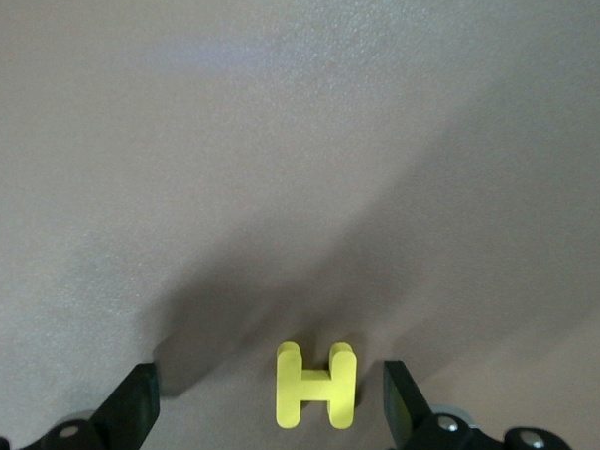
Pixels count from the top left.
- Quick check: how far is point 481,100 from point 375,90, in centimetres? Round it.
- Estimated: 4 cm.
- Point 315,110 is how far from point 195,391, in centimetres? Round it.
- About 12 cm apart.
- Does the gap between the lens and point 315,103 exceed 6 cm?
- Yes
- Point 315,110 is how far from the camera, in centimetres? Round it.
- I'd estimate 14 cm.
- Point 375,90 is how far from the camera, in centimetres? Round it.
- That's 14 cm.
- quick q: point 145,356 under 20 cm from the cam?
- Yes
